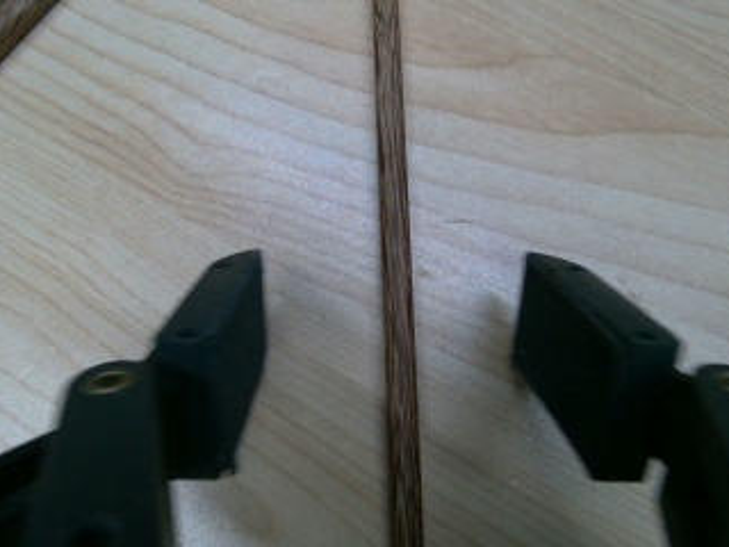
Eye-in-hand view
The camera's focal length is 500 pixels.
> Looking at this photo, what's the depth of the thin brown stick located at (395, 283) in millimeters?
113 millimeters
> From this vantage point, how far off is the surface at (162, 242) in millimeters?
115 millimeters
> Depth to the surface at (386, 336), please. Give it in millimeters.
110 millimeters
